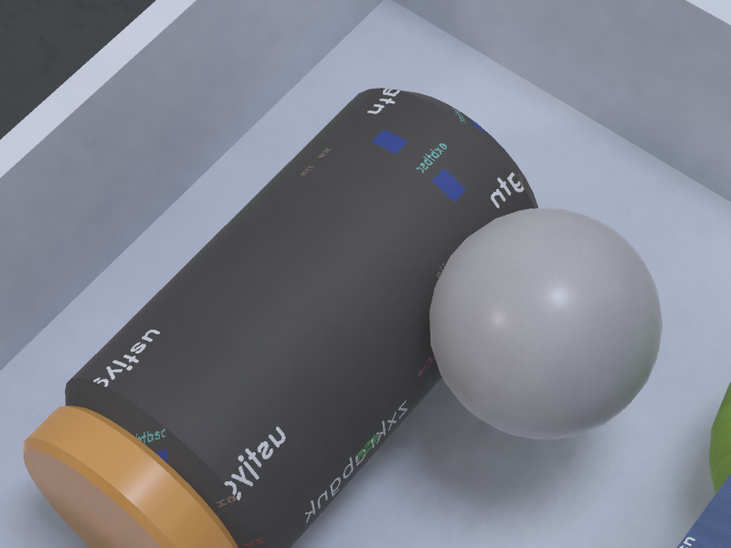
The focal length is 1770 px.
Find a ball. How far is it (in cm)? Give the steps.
Pixel: (545, 323)
Opposite edges: (463, 405), (627, 241)
Span in the image = sqrt((627 - 463)^2 + (405 - 241)^2) = 232 px
Actual span: about 5.5 cm
Distance = focal length * actual span / span in the image = 1770 * 5.5 / 232 = 42.0 cm
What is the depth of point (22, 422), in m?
0.495
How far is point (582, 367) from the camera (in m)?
0.409
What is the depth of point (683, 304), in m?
0.509
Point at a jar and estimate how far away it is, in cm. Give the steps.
Pixel: (279, 340)
Opposite edges: (200, 251), (387, 437)
Span in the image = sqrt((387 - 200)^2 + (437 - 251)^2) = 264 px
Actual span: about 6.7 cm
Distance = focal length * actual span / span in the image = 1770 * 6.7 / 264 = 44.9 cm
